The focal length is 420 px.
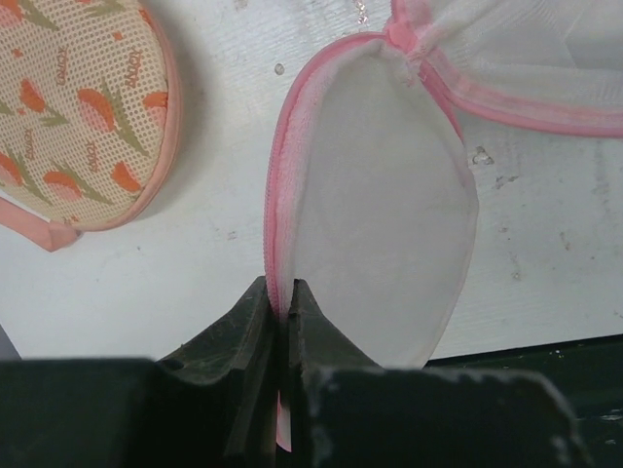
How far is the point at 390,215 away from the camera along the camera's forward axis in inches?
7.23

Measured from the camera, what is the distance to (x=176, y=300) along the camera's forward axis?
36.3 centimetres

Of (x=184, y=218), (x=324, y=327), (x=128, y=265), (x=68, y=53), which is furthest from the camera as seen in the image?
(x=128, y=265)

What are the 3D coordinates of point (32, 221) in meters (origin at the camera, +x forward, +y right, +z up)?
(0.351, -0.239, 0.010)

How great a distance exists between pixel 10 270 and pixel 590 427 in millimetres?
517

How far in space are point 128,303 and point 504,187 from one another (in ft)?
1.05

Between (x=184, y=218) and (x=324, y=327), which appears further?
(x=184, y=218)

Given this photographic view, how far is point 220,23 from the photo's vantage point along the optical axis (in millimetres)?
273

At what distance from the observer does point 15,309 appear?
408mm

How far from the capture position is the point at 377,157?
0.17 metres

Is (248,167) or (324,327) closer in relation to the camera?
(324,327)

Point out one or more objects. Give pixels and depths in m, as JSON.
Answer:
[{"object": "bra", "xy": [375, 195], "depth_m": 0.175}]

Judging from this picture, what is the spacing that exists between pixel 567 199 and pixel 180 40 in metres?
0.27

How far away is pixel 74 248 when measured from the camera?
36.4 centimetres

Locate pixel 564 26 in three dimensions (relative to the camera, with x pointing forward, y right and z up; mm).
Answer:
(233, 138, 113)

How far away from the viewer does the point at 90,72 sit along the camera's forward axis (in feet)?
0.82

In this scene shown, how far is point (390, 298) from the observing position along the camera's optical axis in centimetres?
19.5

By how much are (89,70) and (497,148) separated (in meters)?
0.26
